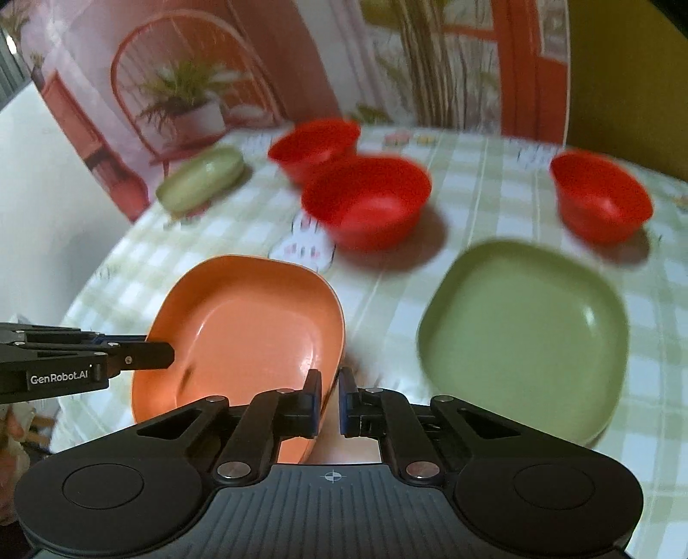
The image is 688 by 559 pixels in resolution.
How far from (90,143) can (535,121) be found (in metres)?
1.08

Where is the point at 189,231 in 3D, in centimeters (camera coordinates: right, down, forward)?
(-18.8, -9.4, 39.9)

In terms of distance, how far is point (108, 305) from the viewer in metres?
0.36

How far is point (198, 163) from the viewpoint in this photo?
1.634ft

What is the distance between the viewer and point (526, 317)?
21.4cm

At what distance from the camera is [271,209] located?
1.245 ft

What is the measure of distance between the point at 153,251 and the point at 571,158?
20.76 inches

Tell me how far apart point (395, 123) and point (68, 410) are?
66.5cm

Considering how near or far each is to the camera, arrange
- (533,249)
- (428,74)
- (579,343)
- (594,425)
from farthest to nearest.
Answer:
(428,74), (533,249), (579,343), (594,425)

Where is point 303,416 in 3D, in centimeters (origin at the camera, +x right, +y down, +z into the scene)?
(-0.8, 3.4, 9.2)

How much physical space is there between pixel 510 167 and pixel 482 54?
0.19m

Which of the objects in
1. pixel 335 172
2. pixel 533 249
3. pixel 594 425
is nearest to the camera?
pixel 594 425

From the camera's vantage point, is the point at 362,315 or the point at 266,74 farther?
the point at 266,74

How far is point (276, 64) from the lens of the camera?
1.496ft

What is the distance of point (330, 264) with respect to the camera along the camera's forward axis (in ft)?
1.00

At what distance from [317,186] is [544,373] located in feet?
0.86

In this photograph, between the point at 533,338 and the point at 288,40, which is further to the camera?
the point at 288,40

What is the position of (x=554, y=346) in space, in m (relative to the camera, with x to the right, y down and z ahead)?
(0.165, 0.033, 0.194)

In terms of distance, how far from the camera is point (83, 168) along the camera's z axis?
30.64 inches

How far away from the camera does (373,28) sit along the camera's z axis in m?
0.35

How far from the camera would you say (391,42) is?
1.195 feet

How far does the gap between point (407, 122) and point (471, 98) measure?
13.0 cm

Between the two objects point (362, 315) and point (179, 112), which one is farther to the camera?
point (179, 112)
